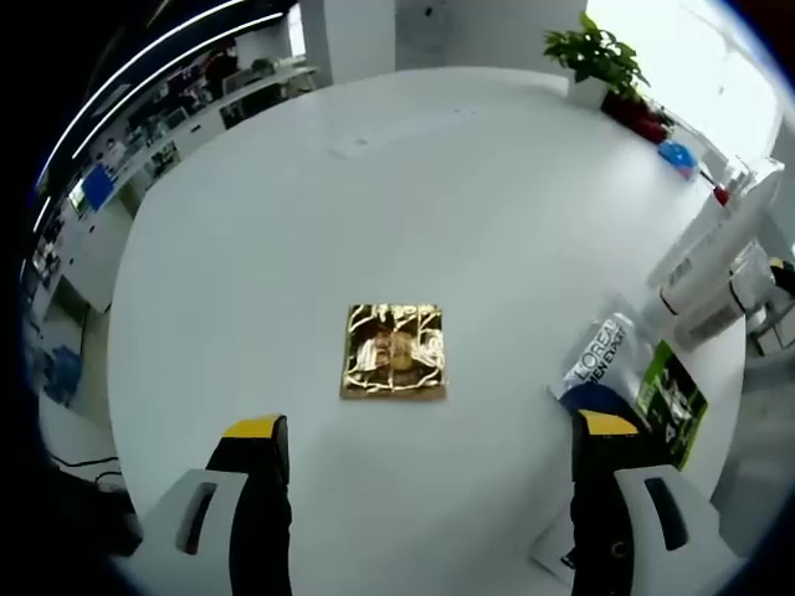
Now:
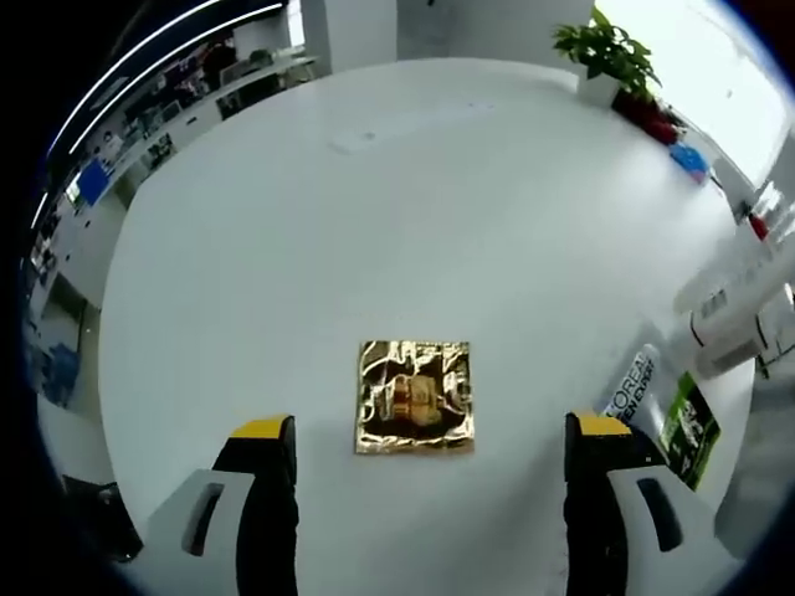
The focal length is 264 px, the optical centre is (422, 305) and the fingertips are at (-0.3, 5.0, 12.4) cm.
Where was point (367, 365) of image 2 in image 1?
[354, 323]
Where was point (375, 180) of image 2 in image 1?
[369, 180]
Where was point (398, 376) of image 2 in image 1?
[380, 333]
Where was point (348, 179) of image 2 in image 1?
[345, 180]
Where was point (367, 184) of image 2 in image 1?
[361, 183]
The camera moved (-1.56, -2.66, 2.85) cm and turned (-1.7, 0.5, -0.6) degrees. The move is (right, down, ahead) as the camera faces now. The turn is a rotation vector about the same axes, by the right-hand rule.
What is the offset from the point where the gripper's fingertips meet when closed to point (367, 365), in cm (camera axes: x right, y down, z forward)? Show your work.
Match in image 1: (354, 323)
Lens distortion: small
Corrected for the turn = (354, 323) rotated by (1.7, -0.5, 0.6) degrees = (352, 314)
Disparity in y = 314 - 365 = -51 px
Pixels from centre = 314 - 305 = 9 px
Depth = (focal length * move down - pixels from centre * move ahead) / disparity = (264 * (-2.66) - 9 * 2.85) / (-51) = (-702.24 - 25.65) / (-51) = -727.89 / (-51) = 14.3 cm
Right of the camera = (x - centre x) * depth / focal length = (367 - 422) * 14.3 / 264 = -3.0 cm
Down from the camera = (y - centre y) * depth / focal length = (365 - 305) * 14.3 / 264 = 3.2 cm
Offset = (right, down, depth) - fingertips = (-3.0, 3.2, 14.3) - (-0.3, 5.0, 12.4) = (-2.7, -1.8, 1.9) cm
If I closed now, would that point be between the fingertips? no
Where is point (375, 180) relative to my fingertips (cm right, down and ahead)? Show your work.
Match in image 1: (369, 180)
Lens distortion: too large to triangulate
Depth by eye ~ 22.6 cm
Right of the camera ~ -4.4 cm
Down from the camera ~ -11.8 cm
Offset = (right, down, depth) - fingertips = (-4.4, -11.8, 22.6) - (-0.3, 5.0, 12.4) = (-4.1, -16.8, 10.2) cm
If I closed now, would that point be between the fingertips? no
